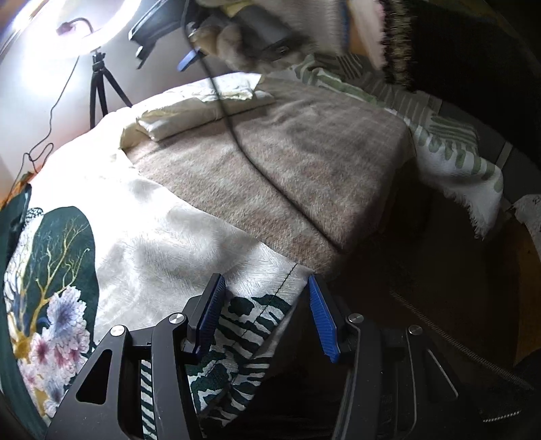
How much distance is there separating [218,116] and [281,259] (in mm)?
245

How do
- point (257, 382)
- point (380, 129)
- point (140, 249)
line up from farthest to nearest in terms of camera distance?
1. point (380, 129)
2. point (140, 249)
3. point (257, 382)

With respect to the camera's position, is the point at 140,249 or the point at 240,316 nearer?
the point at 240,316

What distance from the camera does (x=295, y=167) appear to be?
0.621 feet

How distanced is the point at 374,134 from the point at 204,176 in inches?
10.13

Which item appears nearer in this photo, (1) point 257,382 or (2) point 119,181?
(1) point 257,382

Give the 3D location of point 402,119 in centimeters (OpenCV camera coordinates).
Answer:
(32.7, -25.7, 37.6)

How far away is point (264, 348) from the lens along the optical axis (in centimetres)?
8.5

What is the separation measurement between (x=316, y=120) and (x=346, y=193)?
171mm

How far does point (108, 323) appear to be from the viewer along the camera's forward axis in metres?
0.088

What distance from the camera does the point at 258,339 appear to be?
0.087 metres

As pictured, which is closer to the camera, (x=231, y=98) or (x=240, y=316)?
(x=240, y=316)

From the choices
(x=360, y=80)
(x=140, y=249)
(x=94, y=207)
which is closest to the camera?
(x=140, y=249)

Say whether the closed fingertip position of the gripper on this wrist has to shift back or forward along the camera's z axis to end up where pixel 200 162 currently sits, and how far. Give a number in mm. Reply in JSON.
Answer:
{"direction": "forward", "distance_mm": 63}

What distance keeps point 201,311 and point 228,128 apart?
9.36 inches

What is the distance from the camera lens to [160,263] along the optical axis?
0.375 ft

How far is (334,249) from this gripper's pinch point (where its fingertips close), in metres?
0.050

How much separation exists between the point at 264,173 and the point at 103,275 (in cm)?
15.5

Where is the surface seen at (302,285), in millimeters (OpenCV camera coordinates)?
(19, 31, 104)

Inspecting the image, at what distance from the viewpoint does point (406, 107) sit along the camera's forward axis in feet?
2.133

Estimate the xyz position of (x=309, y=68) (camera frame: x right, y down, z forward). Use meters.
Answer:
(0.132, -0.480, 0.496)

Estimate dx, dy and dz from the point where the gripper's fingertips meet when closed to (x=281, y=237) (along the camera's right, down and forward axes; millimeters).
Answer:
(10, -27, 5)

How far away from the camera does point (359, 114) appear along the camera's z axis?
0.330 meters

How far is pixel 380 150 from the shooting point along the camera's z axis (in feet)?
0.769

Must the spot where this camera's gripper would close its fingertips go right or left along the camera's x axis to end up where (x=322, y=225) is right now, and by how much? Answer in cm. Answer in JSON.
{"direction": "right", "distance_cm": 4.0}

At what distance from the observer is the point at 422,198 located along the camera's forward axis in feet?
1.565

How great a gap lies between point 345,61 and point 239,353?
1.072m
